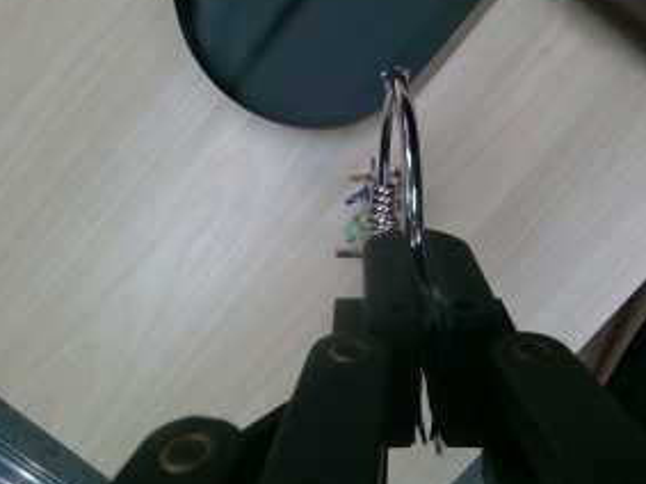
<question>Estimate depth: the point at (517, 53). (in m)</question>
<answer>0.295</answer>
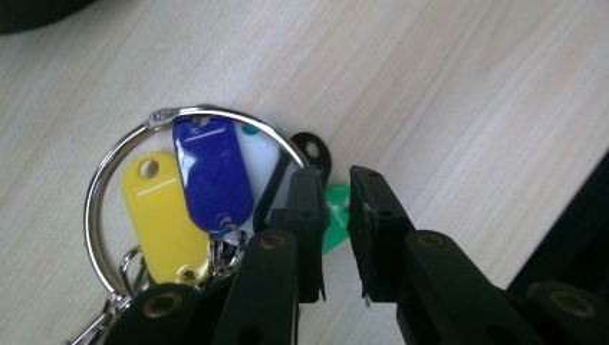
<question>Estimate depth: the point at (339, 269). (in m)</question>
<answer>0.134</answer>
